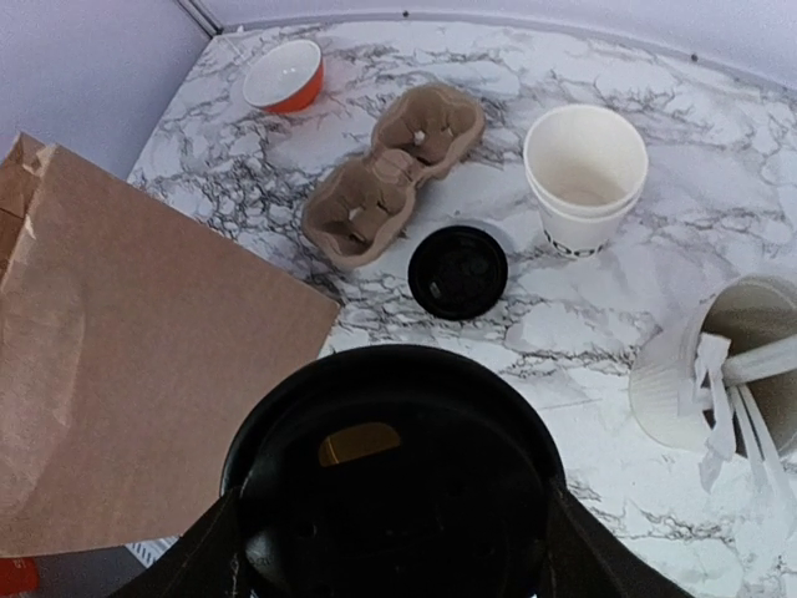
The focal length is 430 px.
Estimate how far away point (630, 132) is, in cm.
25.4
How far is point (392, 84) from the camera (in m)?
0.50
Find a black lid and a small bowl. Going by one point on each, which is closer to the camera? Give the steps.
Black lid: at (457, 267), depth ≈ 39.8 cm
Small bowl: at (283, 81), depth ≈ 53.4 cm
Depths: 39.8 < 53.4
Closer: black lid
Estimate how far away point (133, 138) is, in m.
0.67
